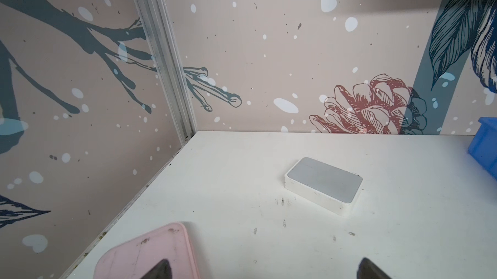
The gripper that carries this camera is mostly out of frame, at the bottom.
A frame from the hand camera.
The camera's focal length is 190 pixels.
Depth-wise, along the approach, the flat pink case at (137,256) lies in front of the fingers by 6.5 cm.
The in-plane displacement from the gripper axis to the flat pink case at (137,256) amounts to 12.7 cm left and 7.8 cm down.
